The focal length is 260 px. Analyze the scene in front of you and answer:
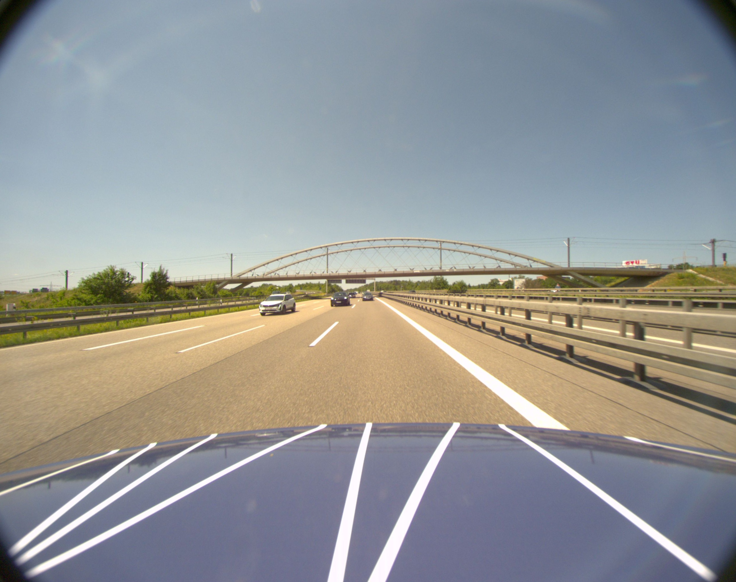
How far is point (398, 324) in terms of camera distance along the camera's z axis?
12.2 meters

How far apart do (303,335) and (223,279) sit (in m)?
73.7

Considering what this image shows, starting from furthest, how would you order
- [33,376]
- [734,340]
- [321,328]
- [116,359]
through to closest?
[321,328] → [116,359] → [33,376] → [734,340]

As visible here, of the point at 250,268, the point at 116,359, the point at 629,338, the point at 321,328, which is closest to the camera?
the point at 116,359

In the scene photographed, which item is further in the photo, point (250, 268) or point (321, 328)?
point (250, 268)

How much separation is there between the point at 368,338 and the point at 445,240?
183ft

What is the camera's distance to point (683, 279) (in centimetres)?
5092

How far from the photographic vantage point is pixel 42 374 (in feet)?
20.6

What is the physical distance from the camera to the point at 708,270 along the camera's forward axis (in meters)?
53.6

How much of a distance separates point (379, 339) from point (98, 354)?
9077 mm

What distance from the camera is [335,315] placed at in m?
18.1

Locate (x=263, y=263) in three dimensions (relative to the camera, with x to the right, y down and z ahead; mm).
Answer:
(-27957, -8001, 67869)

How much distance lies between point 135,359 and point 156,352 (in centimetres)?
82

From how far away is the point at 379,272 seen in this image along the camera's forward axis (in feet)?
204

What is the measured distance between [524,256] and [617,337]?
56916mm

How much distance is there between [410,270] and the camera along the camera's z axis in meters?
61.0

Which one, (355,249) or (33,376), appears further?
(355,249)

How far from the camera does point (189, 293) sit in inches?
1912

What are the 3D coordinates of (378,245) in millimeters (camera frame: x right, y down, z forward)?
(2601, -13599, 72415)

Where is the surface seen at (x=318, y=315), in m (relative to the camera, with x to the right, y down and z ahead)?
(-3.72, 1.59, 18.73)

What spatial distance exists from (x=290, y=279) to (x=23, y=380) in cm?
7232

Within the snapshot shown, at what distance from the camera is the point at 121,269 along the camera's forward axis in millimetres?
35296
